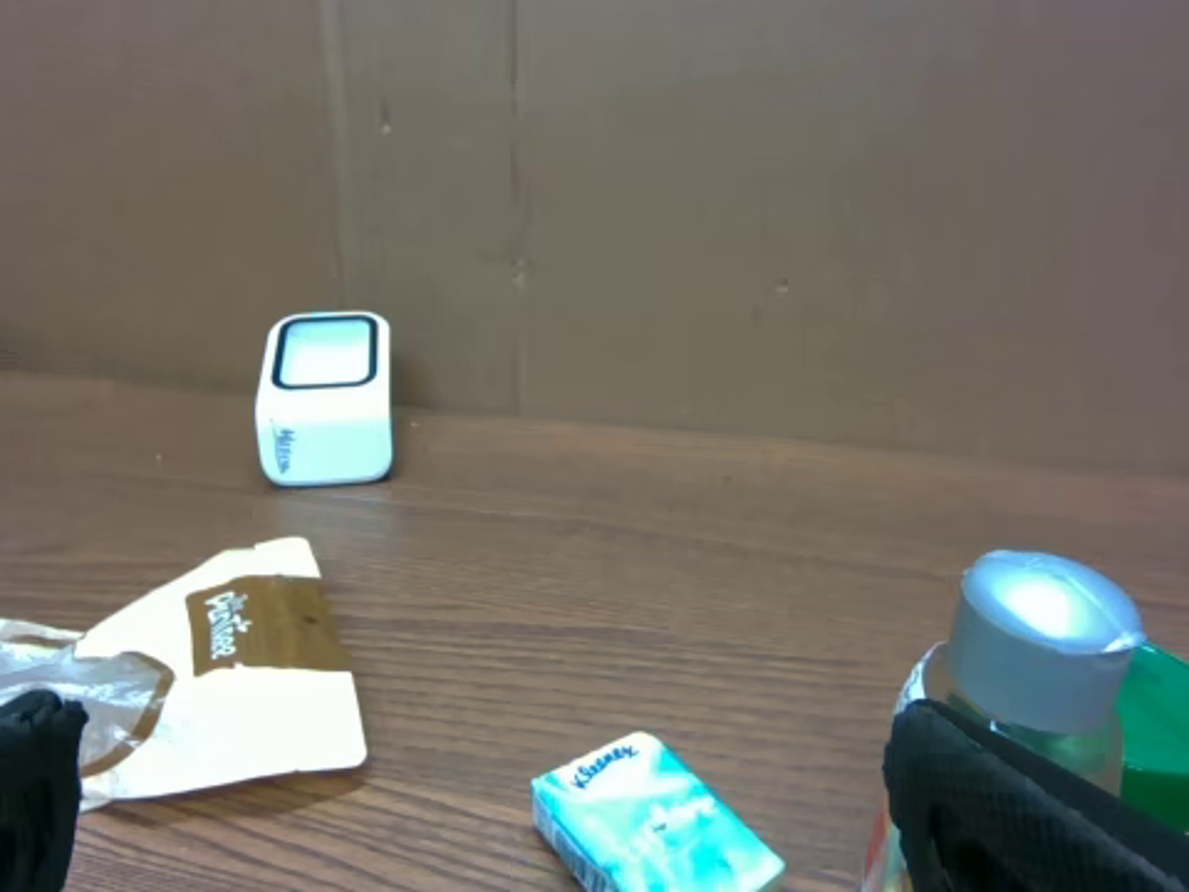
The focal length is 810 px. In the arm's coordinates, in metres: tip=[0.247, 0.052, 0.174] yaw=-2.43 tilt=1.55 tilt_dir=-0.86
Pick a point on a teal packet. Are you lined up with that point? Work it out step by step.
Teal packet: pixel (640, 828)
Spot straight below the gripper: below the picture
Offset right in the picture ≈ 0.043 m
Offset up in the picture ≈ 0.114 m
Picture right, in the arm's axes = (cos(yaw), sin(yaw)) = (cos(-2.43), sin(-2.43)) = (-0.757, -0.653)
Picture up, in the arm's axes = (-sin(yaw), cos(yaw)) = (0.653, -0.757)
Move = offset right · picture right + offset up · picture up = 0.043 · (-0.757, -0.653) + 0.114 · (0.653, -0.757) = (0.042, -0.114) m
Goal = tip + move = (0.247, 0.052) + (0.042, -0.114) = (0.289, -0.062) m
Distance to move = √(0.042² + (-0.114)²) = 0.121 m
Lined up (within 0.02 m)? 0.121 ≥ 0.02, so no
